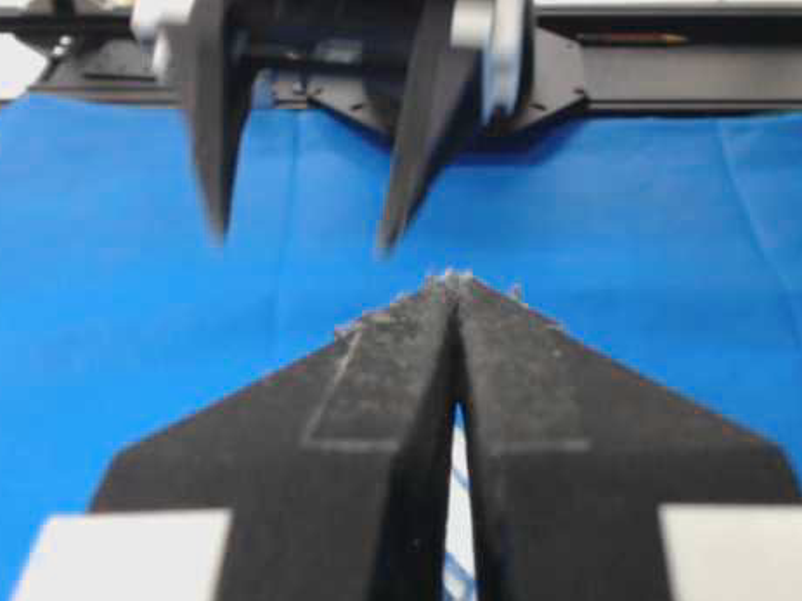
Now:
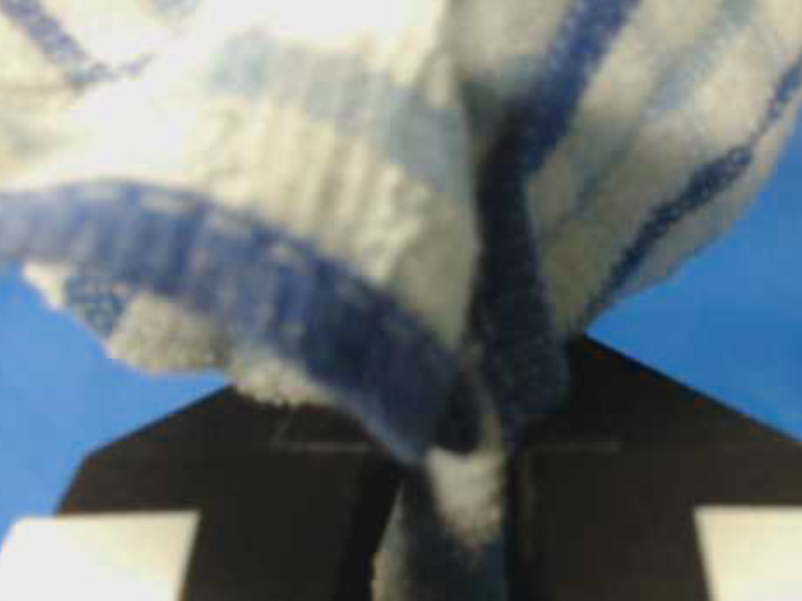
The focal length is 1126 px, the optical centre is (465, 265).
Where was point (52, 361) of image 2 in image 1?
out of view
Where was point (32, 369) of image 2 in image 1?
out of view
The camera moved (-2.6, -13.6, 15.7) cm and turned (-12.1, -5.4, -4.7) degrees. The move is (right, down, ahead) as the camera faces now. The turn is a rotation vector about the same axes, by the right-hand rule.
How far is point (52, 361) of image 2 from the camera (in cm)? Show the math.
Match in image 1: out of view, so can't triangulate
Depth by eye ≈ 46.3 cm
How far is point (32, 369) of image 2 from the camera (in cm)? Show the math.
Match in image 1: out of view, so can't triangulate
Depth by eye ≈ 46.0 cm
